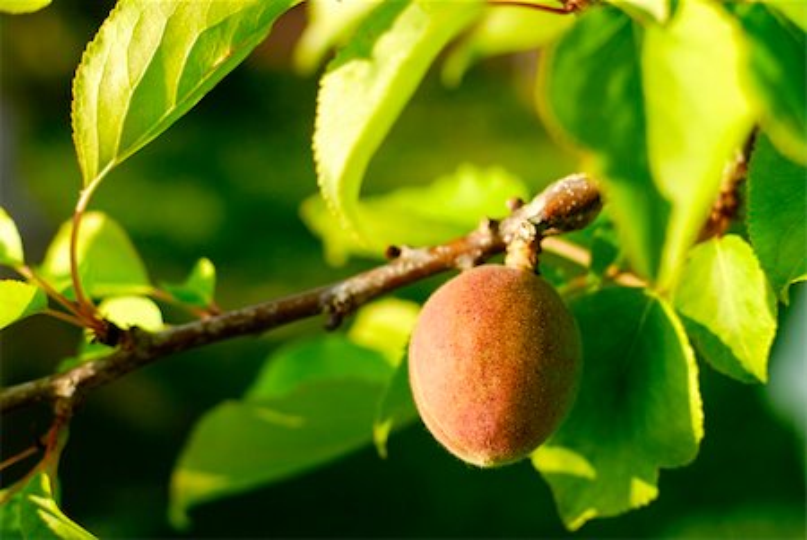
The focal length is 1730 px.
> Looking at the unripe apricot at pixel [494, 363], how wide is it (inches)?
1.4 inches
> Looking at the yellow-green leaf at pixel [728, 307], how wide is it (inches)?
0.8 inches
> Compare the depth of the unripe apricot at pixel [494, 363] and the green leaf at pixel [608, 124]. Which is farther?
the unripe apricot
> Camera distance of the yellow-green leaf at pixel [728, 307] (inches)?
14.4 inches
